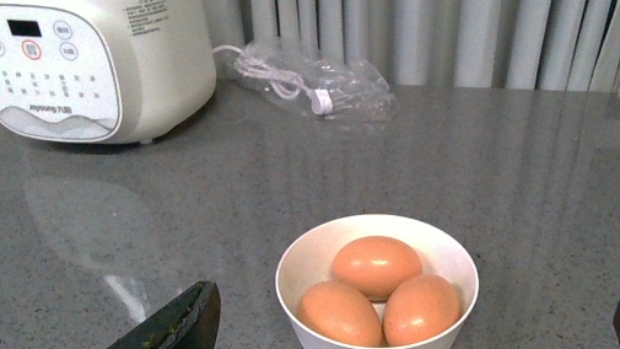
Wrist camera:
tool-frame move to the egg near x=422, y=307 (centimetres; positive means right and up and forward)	2, -12, 12
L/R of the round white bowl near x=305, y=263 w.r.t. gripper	left
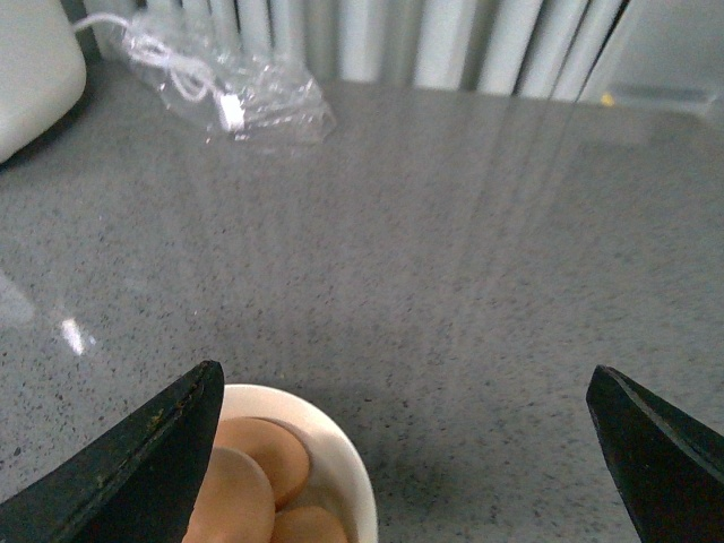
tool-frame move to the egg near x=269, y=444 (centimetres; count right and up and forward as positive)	-4, -8, 4
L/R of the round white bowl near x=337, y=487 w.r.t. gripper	left
